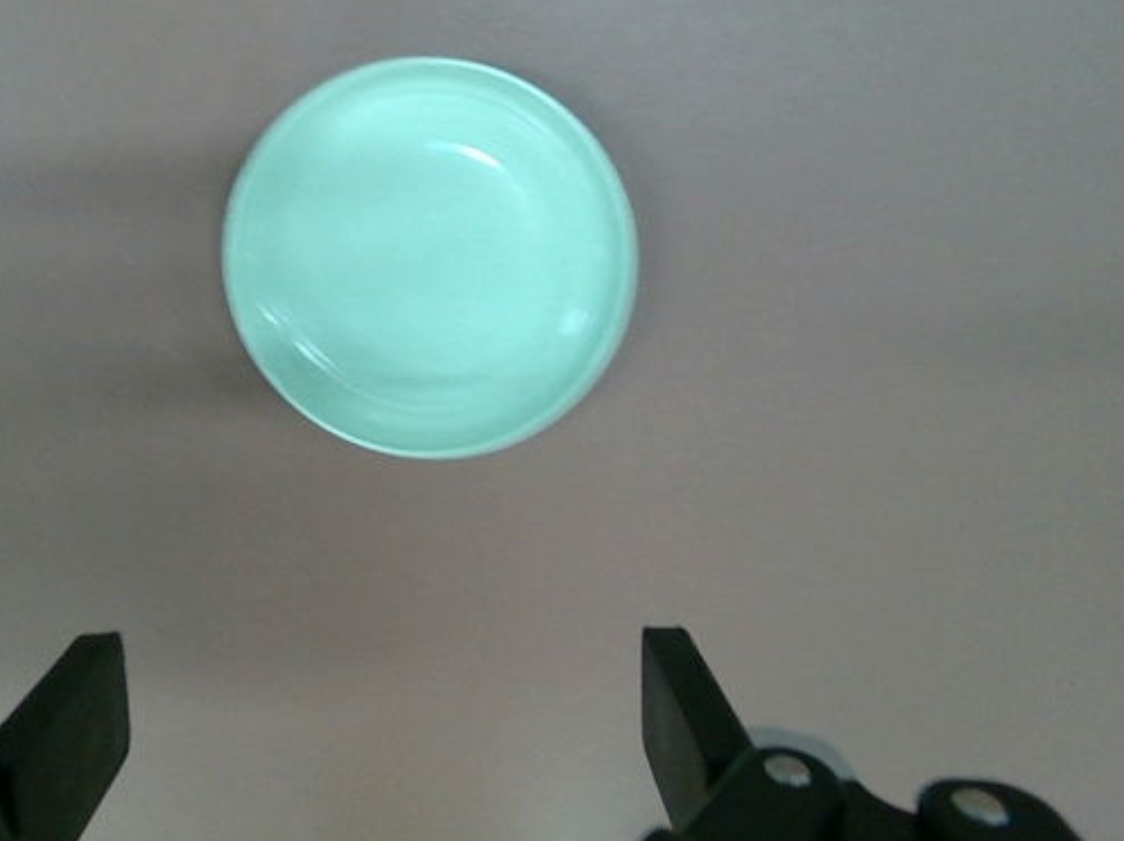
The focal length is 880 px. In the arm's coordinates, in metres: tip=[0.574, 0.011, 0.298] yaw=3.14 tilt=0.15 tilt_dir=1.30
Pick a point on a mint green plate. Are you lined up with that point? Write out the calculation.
Mint green plate: pixel (428, 261)
Spot straight below the gripper: (437, 297)
Gap right in the picture ≈ -0.004 m
Gap up in the picture ≈ 0.019 m
Picture right, in the arm's axes = (cos(yaw), sin(yaw)) = (cos(3.14), sin(3.14)) = (-1.000, 0.002)
Picture up, in the arm's axes = (-sin(yaw), cos(yaw)) = (-0.002, -1.000)
Move = gap right × picture right + gap up × picture up = -0.004 × (-1.000, 0.002) + 0.019 × (-0.002, -1.000) = (0.004, -0.019) m
Goal = tip + move = (0.574, 0.011) + (0.004, -0.019) = (0.578, -0.008) m
Length of the move = √(0.004² + (-0.019)²) = 0.019 m
Lined up (within 0.02 m)? 0.019 < 0.02, so yes
